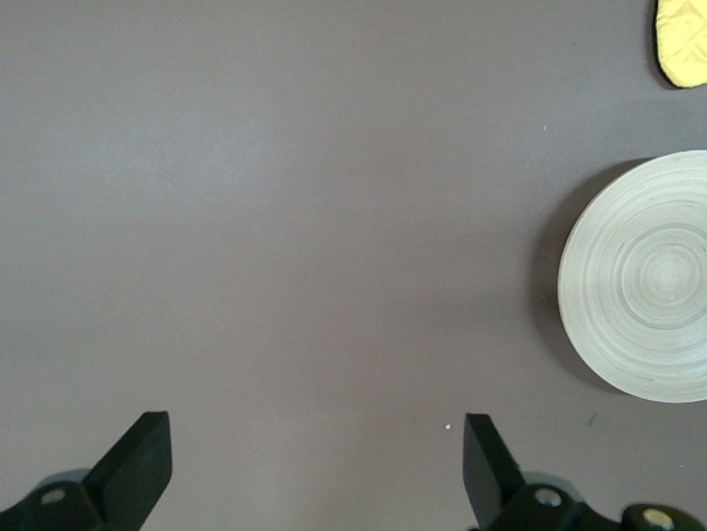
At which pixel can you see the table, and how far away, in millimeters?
[320, 446], 653 millimeters

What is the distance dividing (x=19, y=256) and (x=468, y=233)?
55.8 cm

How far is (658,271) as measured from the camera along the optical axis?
60.4cm

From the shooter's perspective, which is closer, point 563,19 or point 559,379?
point 563,19

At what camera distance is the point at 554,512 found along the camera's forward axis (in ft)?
0.332

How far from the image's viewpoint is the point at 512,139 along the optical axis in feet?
1.949

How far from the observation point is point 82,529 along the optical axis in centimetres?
9.1

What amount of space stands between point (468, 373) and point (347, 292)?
0.187 meters

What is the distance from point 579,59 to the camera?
0.580 m

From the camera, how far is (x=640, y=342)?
1.997ft

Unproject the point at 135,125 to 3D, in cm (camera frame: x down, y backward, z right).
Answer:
(-16.8, -58.9, -26.2)

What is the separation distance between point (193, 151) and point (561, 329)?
506 mm

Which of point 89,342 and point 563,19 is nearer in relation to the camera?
point 563,19

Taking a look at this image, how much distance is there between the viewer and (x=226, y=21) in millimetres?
572

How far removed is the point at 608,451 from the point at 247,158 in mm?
597

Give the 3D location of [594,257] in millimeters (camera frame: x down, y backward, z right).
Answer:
(-9, -590, 285)

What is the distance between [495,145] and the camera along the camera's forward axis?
0.595 meters
